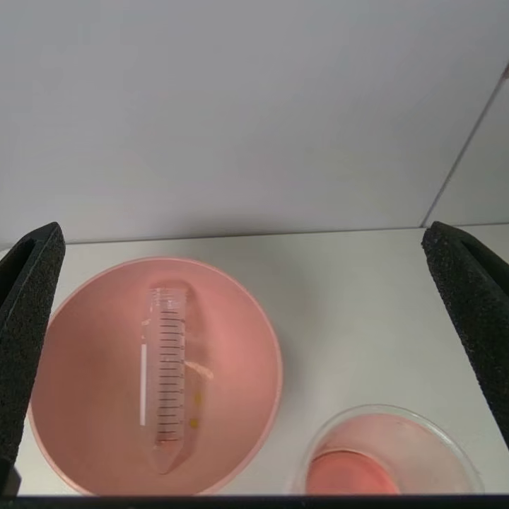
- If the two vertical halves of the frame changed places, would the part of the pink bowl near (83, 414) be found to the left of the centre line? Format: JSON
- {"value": "no"}
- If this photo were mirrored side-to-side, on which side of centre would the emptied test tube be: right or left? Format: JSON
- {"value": "right"}
